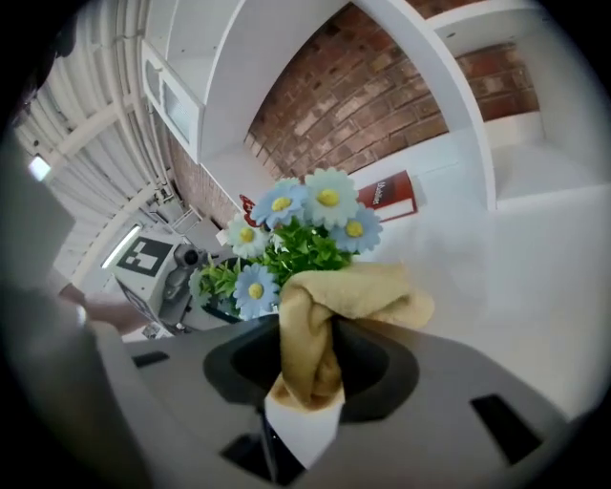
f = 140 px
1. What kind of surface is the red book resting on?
It is resting on a smooth white shelf or tabletop.
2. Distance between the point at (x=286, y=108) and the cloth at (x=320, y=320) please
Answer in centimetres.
70.0 cm.
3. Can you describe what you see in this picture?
My gripper holds a yellowish cloth in front of artificial-looking blue and white flowers, with a red book, white shelving and a brick wall behind.
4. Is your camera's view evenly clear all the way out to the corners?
No, the corners are dark and the wide-angle lens bends the scene.
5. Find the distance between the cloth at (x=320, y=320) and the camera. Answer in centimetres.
8.4 cm.
